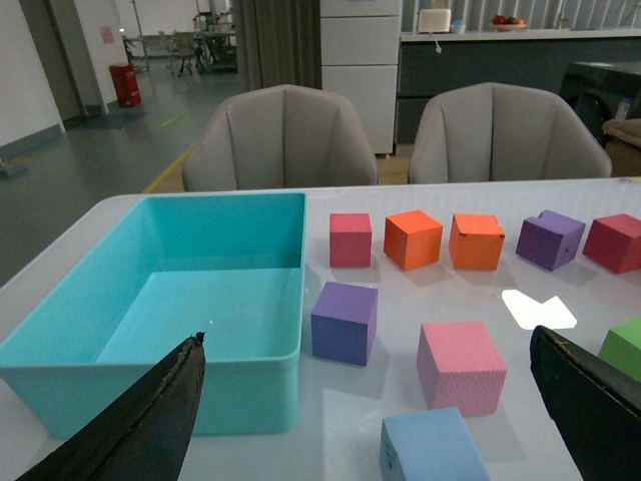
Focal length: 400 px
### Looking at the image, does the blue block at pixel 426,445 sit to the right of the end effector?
Yes

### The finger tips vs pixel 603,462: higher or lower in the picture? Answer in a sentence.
In the picture, the finger tips appear higher than pixel 603,462.

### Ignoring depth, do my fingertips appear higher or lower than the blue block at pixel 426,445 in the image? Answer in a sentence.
The fingertips are higher in the image.

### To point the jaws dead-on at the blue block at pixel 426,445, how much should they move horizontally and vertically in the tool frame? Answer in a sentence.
It's 64 mm to the right and 186 mm down in the gripper's frame.

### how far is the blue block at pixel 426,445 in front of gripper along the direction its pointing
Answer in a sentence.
The fingertips would come level with the blue block at pixel 426,445 after a forward move of 91 mm.

